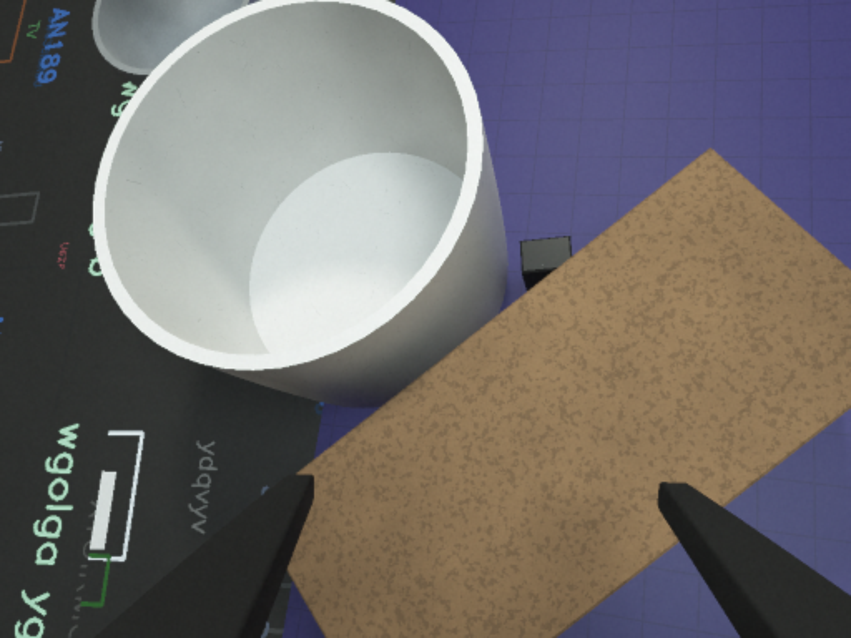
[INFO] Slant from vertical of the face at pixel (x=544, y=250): 90°
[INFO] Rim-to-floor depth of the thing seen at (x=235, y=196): 99 mm
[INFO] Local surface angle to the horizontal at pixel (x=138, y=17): 87°
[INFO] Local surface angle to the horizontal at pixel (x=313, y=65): 88°
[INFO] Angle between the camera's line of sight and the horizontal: 69°
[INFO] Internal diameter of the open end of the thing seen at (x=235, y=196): 131 mm
